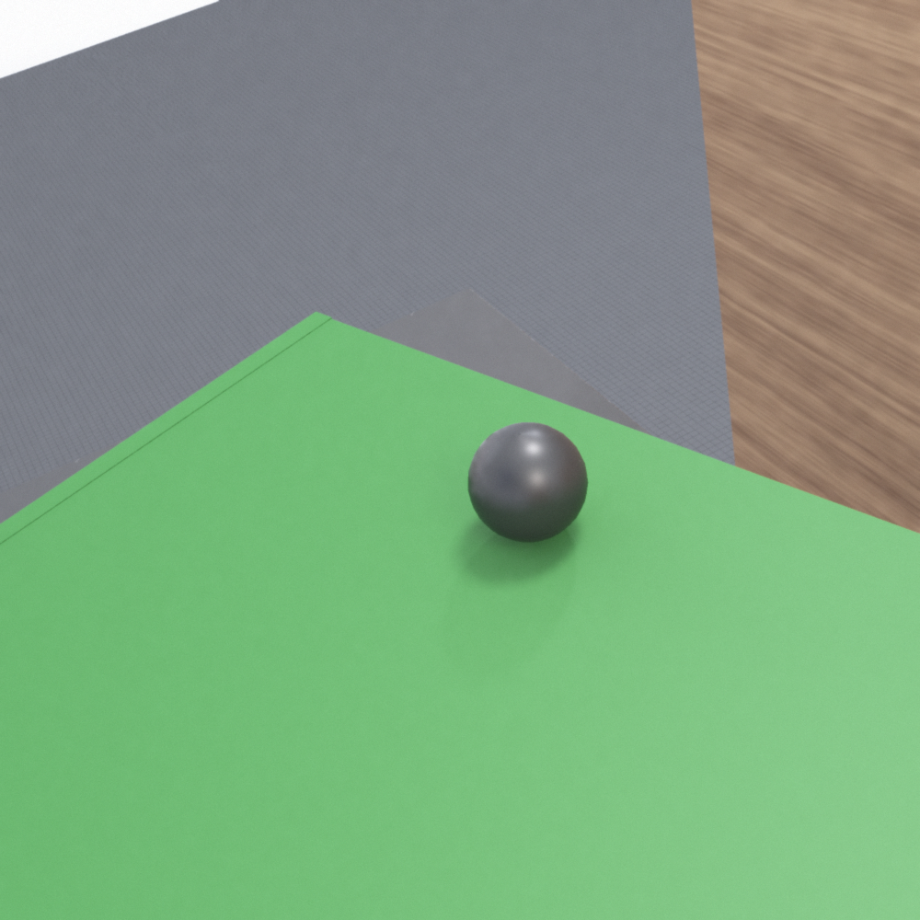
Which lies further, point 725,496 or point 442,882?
point 725,496

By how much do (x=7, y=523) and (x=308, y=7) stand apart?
4.153 metres

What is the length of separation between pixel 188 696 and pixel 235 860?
0.070 meters

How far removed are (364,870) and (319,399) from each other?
9.18 inches

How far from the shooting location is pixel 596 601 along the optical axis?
429 mm

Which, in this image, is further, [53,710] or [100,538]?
[100,538]

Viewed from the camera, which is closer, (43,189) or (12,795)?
(12,795)

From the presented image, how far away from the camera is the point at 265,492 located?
510 millimetres

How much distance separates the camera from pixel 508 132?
130.96 inches

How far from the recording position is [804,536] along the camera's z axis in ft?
1.423

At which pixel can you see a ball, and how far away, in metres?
(527, 482), 0.431 metres

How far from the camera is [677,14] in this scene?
12.208 feet

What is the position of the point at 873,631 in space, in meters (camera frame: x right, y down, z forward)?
(0.120, 0.050, 0.397)

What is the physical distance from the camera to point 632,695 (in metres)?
0.395

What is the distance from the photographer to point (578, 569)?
0.442 m

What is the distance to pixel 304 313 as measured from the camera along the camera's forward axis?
110.72 inches

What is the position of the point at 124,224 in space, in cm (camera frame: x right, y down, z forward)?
(-82.1, -57.6, 333.5)

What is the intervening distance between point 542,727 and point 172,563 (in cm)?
16.3
